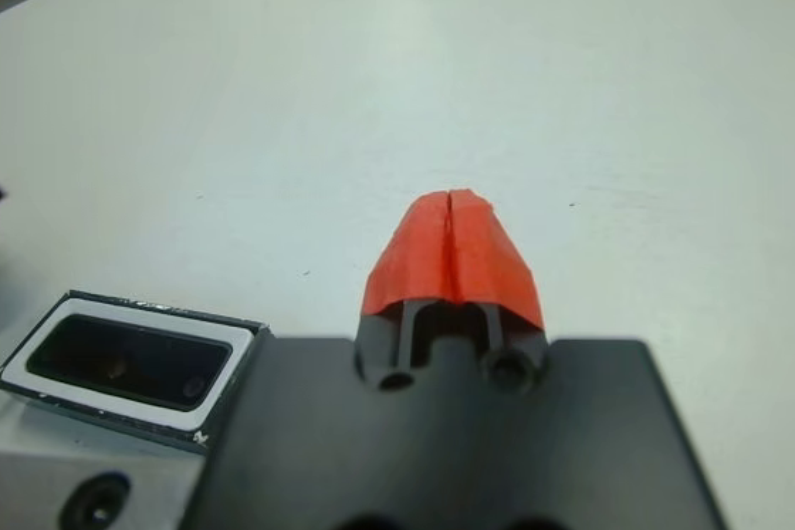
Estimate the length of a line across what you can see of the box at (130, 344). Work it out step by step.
Physical size ≈ 4.9 cm
Endpoints: (106, 417), (144, 304)
Apparent size = √((144 − 106)² + (417 − 304)²) = 119 px
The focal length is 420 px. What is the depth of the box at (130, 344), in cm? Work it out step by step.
Distance from the camera = focal length × physical size / apparent size = 420 × 4.9 / 119 = 17.3 cm
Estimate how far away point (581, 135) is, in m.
0.287
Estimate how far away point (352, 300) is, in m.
0.206
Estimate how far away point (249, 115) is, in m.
0.335
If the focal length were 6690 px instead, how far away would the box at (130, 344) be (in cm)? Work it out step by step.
Distance from the camera = focal length × physical size / apparent size = 6690 × 4.9 / 119 = 275.5 cm
